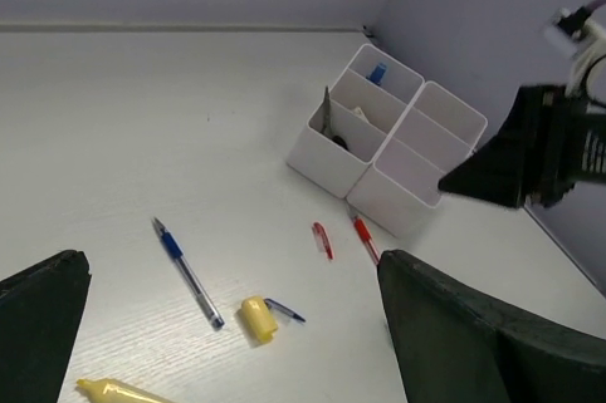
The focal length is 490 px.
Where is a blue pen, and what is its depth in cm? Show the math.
Location: (167, 241)
Edge pixels: (153, 217), (220, 328)
Size in pixels = √((220 - 153)² + (328 - 217)²) = 130 px
Real size ≈ 13.6 cm
Depth = focal length × real size / size in pixels = 490 × 13.6 / 130 = 51.3 cm
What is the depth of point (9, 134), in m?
0.523
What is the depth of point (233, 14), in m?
0.842
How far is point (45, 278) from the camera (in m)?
0.121
